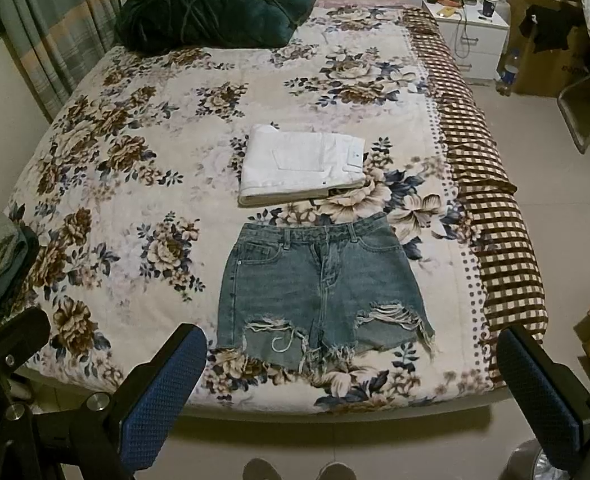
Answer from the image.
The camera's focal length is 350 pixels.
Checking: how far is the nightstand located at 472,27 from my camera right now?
145.1 centimetres
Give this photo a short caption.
Clothes laid out on a bed
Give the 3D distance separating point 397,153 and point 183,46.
119.1 centimetres
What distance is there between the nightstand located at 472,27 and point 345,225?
154.3 centimetres
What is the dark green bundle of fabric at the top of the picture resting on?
The dark green bundle is resting on the bed.
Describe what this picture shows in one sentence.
A robot or hand-held gripper reaches toward a bed with a floral cover, where ripped denim shorts are laid flat near a folded white garment.
